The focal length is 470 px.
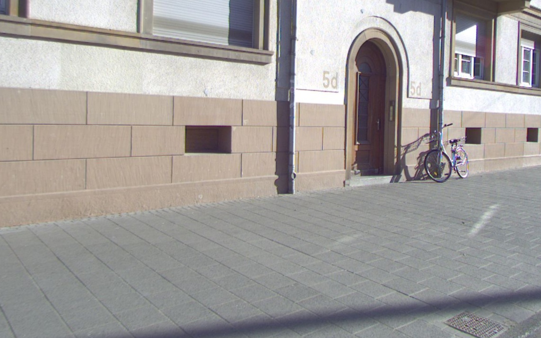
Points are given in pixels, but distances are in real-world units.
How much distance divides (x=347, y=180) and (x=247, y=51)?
3.24 m

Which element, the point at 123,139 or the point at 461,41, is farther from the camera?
the point at 461,41

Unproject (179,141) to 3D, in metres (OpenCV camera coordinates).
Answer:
(-1.32, -0.40, 6.83)

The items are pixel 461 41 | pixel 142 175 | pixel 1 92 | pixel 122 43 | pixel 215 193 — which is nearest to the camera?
pixel 1 92

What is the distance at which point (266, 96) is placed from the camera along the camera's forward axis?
307 inches

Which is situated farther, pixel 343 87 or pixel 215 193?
pixel 343 87

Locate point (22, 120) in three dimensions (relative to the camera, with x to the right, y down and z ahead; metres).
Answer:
(-2.90, -0.55, 5.56)

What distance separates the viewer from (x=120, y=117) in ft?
20.6

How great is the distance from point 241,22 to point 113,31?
7.36 ft

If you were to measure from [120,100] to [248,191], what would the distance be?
2.49 metres

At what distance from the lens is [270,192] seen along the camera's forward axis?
7.93 meters

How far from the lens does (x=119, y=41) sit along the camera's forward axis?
240 inches

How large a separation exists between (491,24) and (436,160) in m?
4.48

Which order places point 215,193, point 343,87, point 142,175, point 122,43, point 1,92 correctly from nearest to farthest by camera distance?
1. point 1,92
2. point 122,43
3. point 142,175
4. point 215,193
5. point 343,87

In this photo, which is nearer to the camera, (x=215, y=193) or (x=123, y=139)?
(x=123, y=139)

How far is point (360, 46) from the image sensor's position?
943 cm

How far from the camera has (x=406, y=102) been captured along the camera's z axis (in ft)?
33.4

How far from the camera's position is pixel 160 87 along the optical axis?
662 centimetres

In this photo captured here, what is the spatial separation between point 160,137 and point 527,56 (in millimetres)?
12942

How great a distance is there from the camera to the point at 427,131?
421 inches

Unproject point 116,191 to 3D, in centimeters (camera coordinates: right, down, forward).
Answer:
(-204, 27, 635)

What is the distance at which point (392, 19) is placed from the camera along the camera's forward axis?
9.56m

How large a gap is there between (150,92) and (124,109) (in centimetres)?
43
